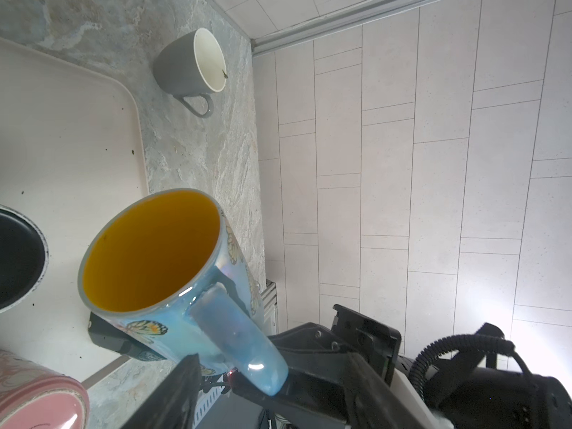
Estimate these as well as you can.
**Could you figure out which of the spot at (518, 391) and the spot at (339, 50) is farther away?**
spot at (339, 50)

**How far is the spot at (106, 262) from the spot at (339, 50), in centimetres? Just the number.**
77.4

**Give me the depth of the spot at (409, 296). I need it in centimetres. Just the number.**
74.0

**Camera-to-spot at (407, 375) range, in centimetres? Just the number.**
19.4

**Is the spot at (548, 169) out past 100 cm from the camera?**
no

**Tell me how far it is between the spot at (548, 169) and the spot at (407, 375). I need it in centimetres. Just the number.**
68.7

